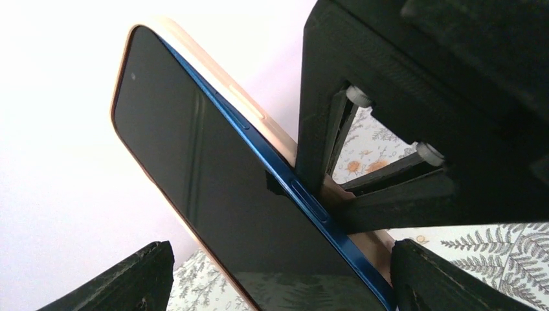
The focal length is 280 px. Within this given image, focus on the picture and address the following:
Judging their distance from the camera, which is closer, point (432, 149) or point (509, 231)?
point (432, 149)

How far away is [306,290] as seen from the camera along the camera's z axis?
10.9 cm

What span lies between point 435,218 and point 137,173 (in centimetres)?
39.8

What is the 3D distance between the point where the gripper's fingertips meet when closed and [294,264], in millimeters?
15

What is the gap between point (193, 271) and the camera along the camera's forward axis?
438mm

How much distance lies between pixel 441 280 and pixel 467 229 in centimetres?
26.2

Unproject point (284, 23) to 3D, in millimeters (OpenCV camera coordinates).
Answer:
(13, -195, 416)

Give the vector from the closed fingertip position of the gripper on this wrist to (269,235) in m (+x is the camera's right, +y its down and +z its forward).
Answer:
(-0.004, -0.003, 0.014)

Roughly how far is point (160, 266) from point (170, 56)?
7.2 cm

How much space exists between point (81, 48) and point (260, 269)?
0.34 metres

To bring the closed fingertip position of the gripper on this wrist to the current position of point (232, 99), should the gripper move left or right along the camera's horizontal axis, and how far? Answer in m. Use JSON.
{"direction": "left", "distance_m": 0.017}

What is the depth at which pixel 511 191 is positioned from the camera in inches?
2.15

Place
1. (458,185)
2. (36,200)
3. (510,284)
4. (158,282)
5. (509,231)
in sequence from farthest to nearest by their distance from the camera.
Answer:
(36,200) → (509,231) → (510,284) → (158,282) → (458,185)

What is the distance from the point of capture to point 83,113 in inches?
13.26

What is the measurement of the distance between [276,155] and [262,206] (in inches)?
0.81

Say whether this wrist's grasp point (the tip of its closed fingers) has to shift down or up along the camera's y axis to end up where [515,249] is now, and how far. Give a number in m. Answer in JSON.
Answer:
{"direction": "down", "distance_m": 0.048}

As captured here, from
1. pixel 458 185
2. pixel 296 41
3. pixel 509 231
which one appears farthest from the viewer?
pixel 296 41

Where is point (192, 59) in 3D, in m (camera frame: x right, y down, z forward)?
(-0.030, -0.034, 0.100)

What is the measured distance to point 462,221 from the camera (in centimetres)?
6.6

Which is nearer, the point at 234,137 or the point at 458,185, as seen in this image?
the point at 458,185

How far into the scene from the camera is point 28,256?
0.36m

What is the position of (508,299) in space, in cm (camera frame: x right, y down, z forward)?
(4.7, 2.9, 5.6)

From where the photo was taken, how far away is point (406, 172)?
0.10 m

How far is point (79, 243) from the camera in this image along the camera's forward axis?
38.7cm

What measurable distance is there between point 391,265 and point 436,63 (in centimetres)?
7.0

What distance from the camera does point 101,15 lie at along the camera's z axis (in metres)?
0.31

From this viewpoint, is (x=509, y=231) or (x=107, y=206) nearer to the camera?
(x=509, y=231)
